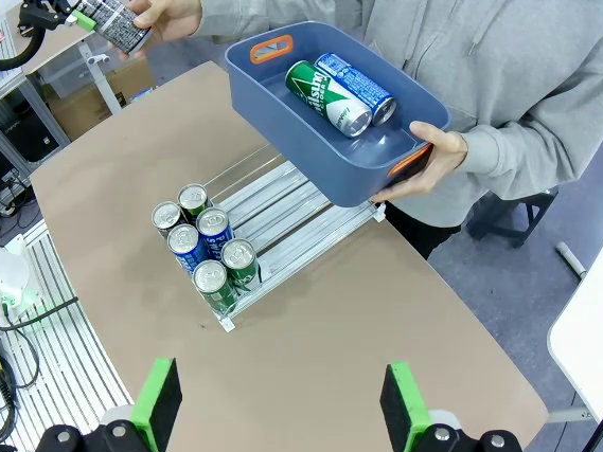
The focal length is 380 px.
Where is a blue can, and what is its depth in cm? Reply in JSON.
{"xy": [379, 101], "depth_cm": 47.5}
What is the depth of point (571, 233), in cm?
167.1
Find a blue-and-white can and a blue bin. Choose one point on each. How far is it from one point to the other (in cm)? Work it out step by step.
Blue-and-white can: at (213, 224), depth ~ 59.4 cm
Blue bin: at (350, 169), depth ~ 40.5 cm
Offset in the image plane ~ 18.5 cm
Depth offset = 59.4 - 40.5 = 18.9 cm
Distance = sqrt(offset in the image plane**2 + depth offset**2) = sqrt(18.5**2 + 18.9**2) = 26.4 cm
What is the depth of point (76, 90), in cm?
171.2
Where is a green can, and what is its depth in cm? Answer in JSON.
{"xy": [307, 82], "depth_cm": 49.3}
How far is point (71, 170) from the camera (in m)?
0.843
